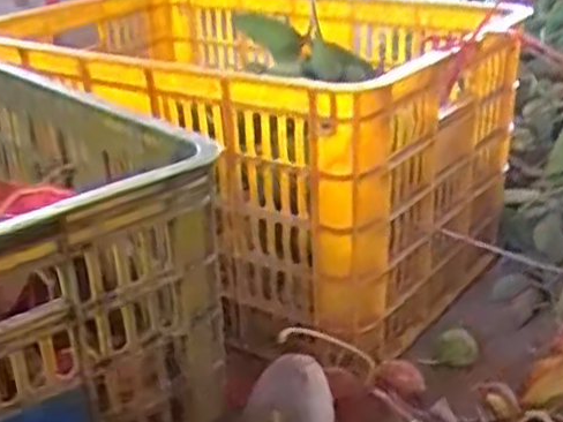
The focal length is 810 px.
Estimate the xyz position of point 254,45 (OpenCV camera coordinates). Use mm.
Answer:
(-41, -252, 1247)

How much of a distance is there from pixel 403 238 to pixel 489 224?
0.763 feet

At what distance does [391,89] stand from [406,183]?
105mm

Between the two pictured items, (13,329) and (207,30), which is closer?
(13,329)

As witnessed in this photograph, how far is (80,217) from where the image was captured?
0.53 metres

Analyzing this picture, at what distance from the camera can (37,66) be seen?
0.90 meters

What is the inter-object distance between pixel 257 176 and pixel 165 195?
0.23 meters

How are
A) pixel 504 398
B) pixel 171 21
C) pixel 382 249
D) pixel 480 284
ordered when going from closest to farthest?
1. pixel 504 398
2. pixel 382 249
3. pixel 480 284
4. pixel 171 21

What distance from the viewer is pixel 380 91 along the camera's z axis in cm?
72.7

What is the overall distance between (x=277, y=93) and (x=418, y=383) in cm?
29.7

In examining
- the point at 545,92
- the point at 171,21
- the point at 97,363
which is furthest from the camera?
the point at 171,21

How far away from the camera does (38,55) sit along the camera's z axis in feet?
2.86

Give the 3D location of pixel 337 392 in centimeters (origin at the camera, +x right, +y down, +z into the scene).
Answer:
(5.1, 16.7, 73.8)

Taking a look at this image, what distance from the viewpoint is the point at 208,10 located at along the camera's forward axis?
1255 millimetres

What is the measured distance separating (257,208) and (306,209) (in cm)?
6.7

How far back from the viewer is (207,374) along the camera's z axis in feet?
2.14

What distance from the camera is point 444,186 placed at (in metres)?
0.89

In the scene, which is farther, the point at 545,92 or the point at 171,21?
the point at 171,21

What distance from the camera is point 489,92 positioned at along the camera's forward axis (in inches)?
36.60

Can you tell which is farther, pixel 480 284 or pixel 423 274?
pixel 480 284

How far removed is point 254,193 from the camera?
82.0cm

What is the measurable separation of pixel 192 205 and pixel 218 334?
11.7 centimetres

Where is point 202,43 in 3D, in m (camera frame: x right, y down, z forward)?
(-0.121, -0.257, 1.251)
